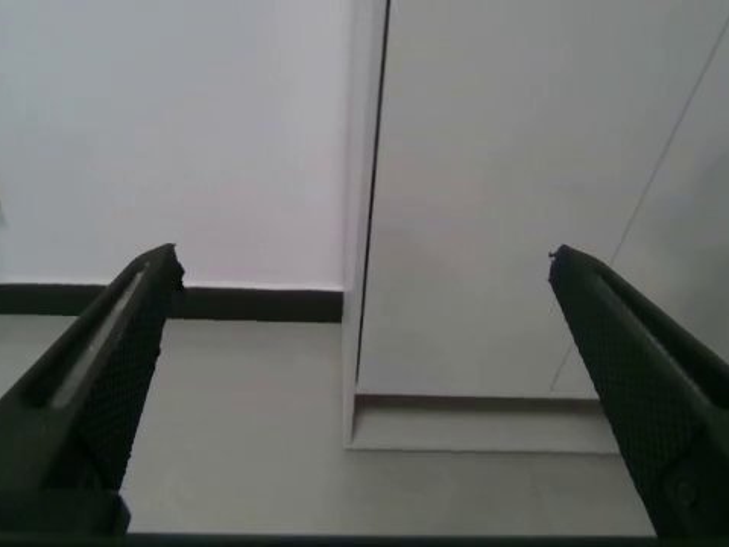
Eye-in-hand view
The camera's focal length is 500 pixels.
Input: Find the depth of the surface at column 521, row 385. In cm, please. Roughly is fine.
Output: 58 cm
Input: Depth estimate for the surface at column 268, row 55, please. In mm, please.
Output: 571 mm
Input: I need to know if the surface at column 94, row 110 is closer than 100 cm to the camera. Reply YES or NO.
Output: YES
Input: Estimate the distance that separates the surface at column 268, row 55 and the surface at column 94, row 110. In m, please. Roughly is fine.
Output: 0.23 m
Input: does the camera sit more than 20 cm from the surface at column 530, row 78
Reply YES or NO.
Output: YES
